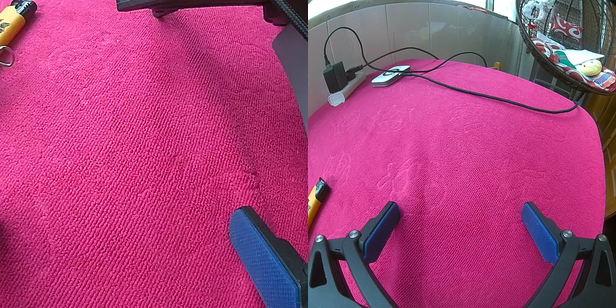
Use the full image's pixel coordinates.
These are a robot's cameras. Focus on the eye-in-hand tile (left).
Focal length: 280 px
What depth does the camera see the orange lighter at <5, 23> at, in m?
0.153 m from the camera.

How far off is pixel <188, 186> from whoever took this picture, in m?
Looks like 0.122 m.

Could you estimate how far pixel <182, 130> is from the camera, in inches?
5.4 in, roughly.

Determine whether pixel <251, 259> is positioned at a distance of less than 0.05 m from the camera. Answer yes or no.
No.

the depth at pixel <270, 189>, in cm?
I'd estimate 12.5 cm.

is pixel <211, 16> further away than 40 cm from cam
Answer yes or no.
No.

